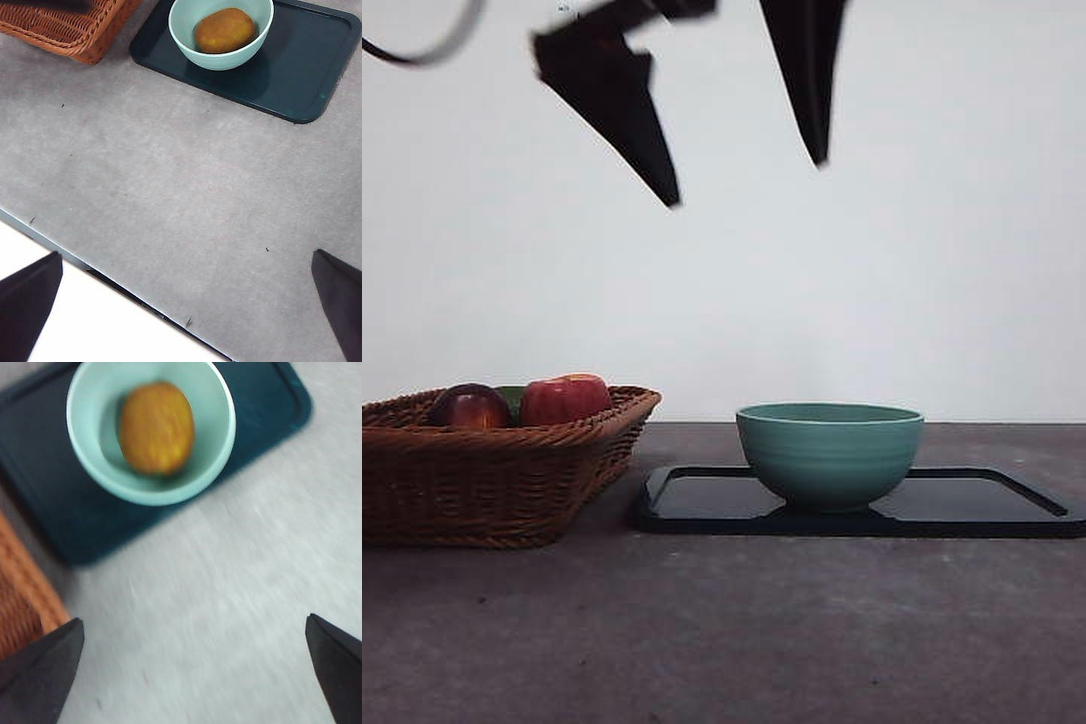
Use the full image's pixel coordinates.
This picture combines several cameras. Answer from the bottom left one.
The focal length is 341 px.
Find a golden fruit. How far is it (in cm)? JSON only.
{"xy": [157, 429], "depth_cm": 26.3}
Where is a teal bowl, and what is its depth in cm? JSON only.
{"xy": [93, 407], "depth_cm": 26.8}
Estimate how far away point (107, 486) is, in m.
0.252
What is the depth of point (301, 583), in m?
0.315
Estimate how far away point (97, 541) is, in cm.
29.5
